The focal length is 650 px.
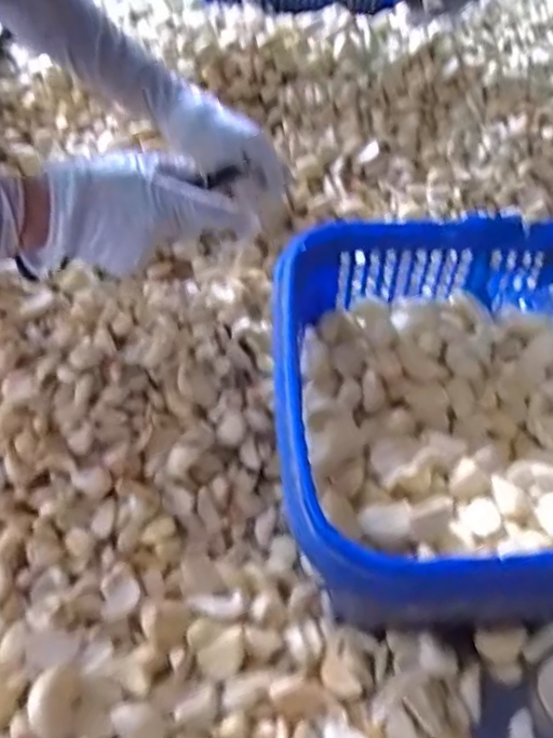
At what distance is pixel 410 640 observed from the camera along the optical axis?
0.412 metres

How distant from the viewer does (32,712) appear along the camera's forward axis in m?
0.359

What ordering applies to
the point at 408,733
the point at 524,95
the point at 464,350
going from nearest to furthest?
the point at 408,733 → the point at 464,350 → the point at 524,95

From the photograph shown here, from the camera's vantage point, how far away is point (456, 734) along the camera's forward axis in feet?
1.274

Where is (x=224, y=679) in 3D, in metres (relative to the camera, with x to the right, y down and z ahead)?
(-0.029, 0.173, 0.391)

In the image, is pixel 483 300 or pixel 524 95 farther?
pixel 524 95

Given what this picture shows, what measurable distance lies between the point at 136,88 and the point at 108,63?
0.116 feet

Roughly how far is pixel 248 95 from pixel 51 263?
347mm

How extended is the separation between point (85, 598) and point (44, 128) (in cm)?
51.1

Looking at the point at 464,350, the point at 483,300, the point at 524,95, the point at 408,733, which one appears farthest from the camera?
the point at 524,95

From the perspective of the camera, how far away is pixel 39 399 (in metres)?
0.468

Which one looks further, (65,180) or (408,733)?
(65,180)

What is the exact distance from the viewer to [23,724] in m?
0.358

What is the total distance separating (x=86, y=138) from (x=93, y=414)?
38.2cm

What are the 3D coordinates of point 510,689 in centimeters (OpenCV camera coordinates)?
(14.3, 19.4, 41.3)

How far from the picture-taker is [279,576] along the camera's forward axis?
1.476 feet

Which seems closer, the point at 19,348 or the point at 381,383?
the point at 381,383

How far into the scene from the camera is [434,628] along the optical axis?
16.43 inches

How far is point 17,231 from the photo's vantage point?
0.447 metres

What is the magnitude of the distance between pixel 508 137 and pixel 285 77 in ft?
0.837

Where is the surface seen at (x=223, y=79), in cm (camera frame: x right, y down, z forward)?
(-5.8, -31.5, 68.9)

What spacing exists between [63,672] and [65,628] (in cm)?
3.4

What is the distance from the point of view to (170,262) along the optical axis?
0.609 m
